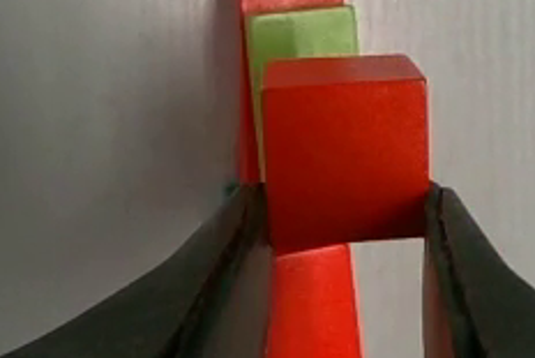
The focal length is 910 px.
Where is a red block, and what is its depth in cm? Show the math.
Position in the image: (344, 116)
Edges: (342, 59), (350, 241)
Size in the image = √((350 - 342)² + (241 - 59)²) = 182 px
Actual size ≈ 2.8 cm
Depth = focal length · actual size / size in the image = 910 · 2.8 / 182 = 14.0 cm
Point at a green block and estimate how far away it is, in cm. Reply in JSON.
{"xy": [291, 35], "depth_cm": 20.2}
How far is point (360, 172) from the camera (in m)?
0.14
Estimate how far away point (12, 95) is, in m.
0.22
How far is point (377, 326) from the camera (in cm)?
25.7
